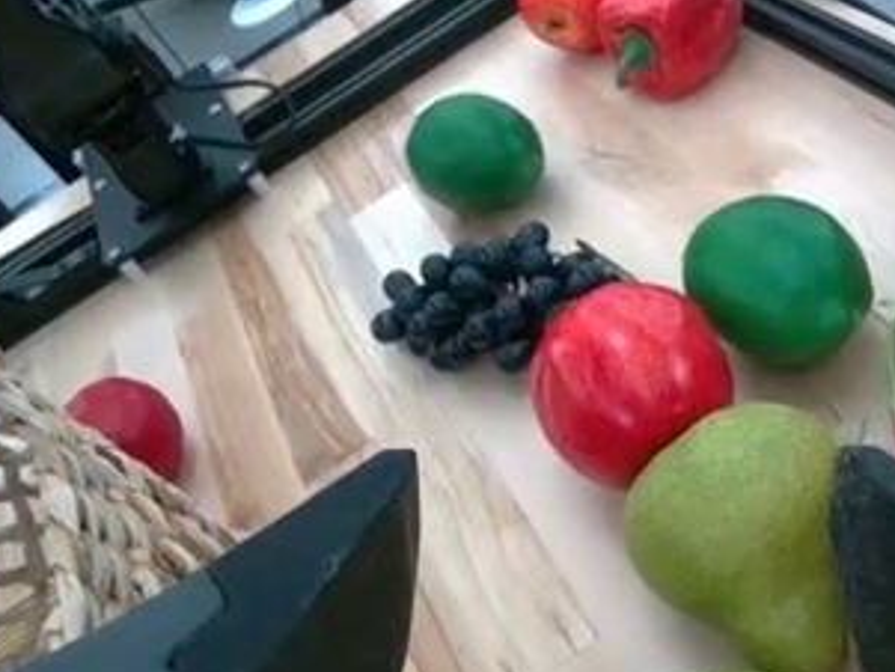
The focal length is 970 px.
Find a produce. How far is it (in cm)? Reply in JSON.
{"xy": [625, 370], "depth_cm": 36.3}
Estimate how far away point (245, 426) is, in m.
0.532
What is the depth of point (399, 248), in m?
0.583
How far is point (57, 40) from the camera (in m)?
0.557
